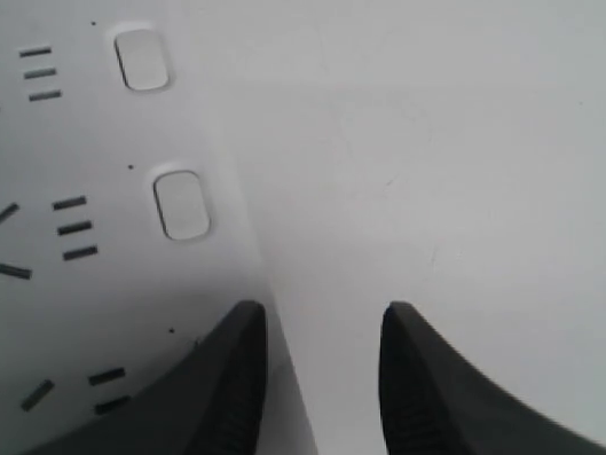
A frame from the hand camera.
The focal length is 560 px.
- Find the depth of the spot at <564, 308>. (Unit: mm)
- It's about 190 millimeters away.
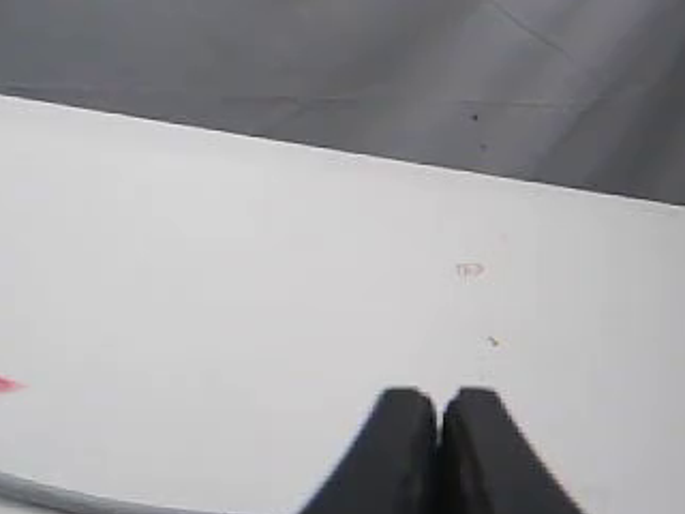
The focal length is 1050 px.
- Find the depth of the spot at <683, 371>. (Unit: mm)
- It's about 510 millimeters away.
